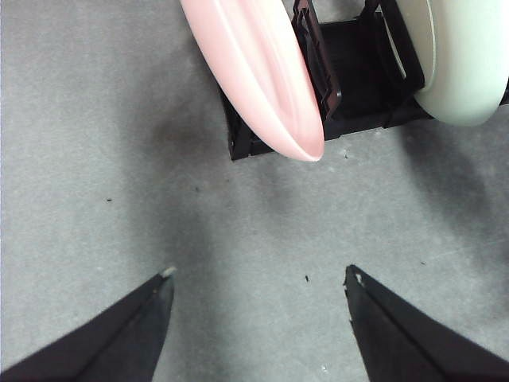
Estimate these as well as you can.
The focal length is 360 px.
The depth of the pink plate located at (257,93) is 19 centimeters.
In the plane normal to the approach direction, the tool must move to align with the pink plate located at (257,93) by 0 centimeters to the left and 5 centimeters up.
